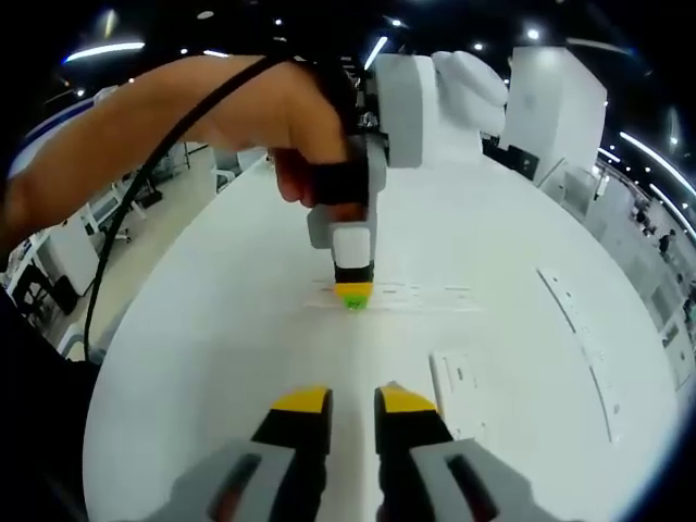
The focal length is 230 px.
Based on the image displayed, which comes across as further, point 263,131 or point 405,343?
point 405,343

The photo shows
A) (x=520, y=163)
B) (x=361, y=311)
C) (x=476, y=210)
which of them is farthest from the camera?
(x=520, y=163)

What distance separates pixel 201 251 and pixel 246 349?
176 millimetres

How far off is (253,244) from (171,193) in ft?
11.537

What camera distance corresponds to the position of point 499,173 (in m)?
0.813

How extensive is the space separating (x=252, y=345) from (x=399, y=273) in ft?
0.561

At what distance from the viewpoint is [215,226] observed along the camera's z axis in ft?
1.029

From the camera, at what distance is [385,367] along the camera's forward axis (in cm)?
17.4

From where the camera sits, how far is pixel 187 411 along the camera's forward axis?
124 millimetres

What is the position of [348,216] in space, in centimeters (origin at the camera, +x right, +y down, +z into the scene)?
(-0.1, -3.2, 11.8)

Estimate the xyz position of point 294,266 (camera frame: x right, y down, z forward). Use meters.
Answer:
(-0.063, -0.012, 0.254)

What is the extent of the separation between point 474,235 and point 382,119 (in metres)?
0.321

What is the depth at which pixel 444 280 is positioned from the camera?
9.99 inches

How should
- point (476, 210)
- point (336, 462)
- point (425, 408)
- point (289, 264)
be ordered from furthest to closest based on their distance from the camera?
point (476, 210), point (289, 264), point (336, 462), point (425, 408)

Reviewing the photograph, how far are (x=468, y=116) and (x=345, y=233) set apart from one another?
8.7 centimetres

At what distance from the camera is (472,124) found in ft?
0.261

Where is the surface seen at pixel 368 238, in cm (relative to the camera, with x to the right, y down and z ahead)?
(1.0, -2.1, 12.3)

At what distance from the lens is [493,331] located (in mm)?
201

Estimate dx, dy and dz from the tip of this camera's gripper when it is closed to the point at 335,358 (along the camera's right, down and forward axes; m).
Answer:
(-0.023, 0.010, 0.050)

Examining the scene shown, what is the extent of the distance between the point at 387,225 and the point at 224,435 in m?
0.323

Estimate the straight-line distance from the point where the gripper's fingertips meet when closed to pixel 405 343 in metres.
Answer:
0.073

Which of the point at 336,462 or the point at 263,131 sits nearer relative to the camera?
the point at 263,131

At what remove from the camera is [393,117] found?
81 mm

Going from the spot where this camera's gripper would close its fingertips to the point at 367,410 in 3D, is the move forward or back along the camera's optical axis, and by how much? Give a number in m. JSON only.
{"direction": "forward", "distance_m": 0.019}

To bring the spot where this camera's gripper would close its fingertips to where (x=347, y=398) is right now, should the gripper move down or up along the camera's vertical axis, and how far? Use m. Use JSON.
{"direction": "down", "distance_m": 0.034}

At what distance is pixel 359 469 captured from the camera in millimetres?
113

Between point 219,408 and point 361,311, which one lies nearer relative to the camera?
point 219,408
